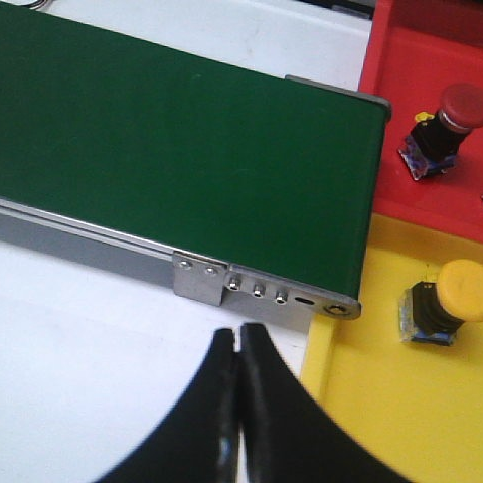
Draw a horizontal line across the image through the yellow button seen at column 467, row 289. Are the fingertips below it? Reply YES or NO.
YES.
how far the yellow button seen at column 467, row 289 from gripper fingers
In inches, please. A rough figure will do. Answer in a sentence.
The yellow button seen at column 467, row 289 sits 8 inches from the gripper's fingertips.
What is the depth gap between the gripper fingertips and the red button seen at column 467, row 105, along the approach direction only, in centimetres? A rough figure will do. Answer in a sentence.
For the fingertips to be even with the red button seen at column 467, row 105, the arm must advance 26 centimetres.
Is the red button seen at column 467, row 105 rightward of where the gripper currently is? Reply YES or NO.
YES
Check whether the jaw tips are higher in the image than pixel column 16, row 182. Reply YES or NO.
NO.
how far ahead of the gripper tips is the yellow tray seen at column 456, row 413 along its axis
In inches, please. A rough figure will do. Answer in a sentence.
To be level with the yellow tray seen at column 456, row 413, the gripper must still advance 6 inches.
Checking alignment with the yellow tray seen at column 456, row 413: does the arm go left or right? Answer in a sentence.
Relative to my fingers, the yellow tray seen at column 456, row 413 is on my right.
